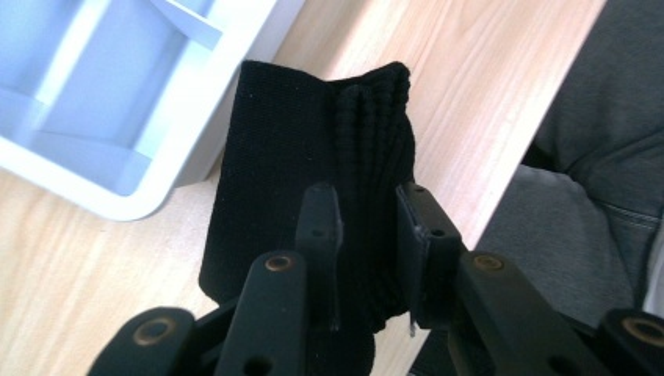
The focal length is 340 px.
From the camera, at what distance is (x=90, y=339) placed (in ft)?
0.631

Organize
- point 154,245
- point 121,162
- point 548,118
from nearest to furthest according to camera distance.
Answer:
1. point 121,162
2. point 154,245
3. point 548,118

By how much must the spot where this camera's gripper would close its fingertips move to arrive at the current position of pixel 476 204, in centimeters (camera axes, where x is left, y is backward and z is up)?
(-8.0, -9.7, -0.4)

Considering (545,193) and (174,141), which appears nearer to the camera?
(174,141)

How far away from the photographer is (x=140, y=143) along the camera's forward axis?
192mm

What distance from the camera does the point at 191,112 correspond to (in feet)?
0.384

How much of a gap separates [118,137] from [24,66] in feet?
0.205

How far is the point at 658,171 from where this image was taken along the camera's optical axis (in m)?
0.294

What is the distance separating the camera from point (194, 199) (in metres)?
0.196

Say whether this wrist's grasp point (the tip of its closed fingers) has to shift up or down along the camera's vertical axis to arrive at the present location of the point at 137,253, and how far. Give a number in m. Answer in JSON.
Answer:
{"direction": "down", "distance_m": 0.031}

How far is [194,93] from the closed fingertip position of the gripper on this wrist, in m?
0.070

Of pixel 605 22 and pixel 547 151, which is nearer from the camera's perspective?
pixel 605 22

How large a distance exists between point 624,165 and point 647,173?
0.71 inches

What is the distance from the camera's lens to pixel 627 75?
29.5 cm

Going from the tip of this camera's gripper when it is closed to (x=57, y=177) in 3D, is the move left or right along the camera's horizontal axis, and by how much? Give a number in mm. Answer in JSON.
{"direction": "left", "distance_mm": 104}

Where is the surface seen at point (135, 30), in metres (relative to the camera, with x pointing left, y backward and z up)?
(0.102, -0.175, 0.082)

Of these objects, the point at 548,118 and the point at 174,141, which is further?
the point at 548,118

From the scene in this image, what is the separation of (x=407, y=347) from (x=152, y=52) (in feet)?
0.743

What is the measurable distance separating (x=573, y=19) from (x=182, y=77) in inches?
9.56

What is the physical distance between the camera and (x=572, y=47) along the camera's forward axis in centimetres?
21.3

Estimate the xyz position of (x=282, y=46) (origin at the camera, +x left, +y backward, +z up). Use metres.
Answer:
(0.028, -0.197, 0.082)

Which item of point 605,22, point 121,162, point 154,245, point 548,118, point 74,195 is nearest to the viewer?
point 74,195

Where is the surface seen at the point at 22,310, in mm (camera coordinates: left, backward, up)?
(173, -189, -70)

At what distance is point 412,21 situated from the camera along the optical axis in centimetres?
20.2

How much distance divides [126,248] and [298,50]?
15.1 cm

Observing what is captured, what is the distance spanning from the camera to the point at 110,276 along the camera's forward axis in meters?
0.193

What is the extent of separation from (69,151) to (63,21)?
3.90 inches
